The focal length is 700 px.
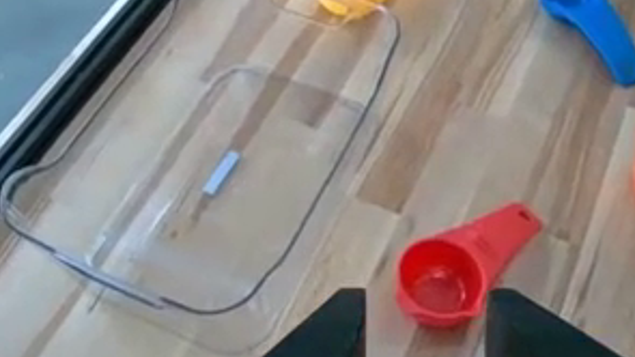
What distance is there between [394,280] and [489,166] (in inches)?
4.91

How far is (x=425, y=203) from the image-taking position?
1.732ft

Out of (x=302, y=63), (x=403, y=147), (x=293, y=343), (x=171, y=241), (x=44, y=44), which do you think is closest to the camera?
(x=293, y=343)

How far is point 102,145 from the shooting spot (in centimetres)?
56.7

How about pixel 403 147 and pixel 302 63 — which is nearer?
pixel 403 147

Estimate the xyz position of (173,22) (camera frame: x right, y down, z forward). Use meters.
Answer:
(-0.127, -0.138, 0.636)

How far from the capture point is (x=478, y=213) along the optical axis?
0.521 m

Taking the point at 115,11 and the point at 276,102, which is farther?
the point at 115,11

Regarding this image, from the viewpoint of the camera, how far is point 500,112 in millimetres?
571

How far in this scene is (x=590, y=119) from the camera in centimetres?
56.3

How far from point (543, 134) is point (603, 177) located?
5.9 centimetres

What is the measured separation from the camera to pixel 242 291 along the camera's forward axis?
496 mm

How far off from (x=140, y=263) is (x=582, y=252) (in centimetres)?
32.2

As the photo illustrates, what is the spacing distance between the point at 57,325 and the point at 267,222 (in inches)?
6.36

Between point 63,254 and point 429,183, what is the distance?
0.903 ft

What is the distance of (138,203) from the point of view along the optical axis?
21.18 inches

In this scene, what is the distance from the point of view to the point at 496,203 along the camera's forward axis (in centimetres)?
52.5

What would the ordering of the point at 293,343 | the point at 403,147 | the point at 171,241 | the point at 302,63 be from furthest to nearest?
the point at 302,63, the point at 403,147, the point at 171,241, the point at 293,343

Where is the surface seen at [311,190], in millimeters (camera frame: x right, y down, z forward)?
(-4, 9, 538)

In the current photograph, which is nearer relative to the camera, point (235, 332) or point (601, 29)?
point (235, 332)

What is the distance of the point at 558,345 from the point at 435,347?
1.311 feet

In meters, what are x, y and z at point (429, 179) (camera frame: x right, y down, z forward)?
(0.088, 0.001, 0.539)

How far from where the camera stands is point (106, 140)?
1.870 ft
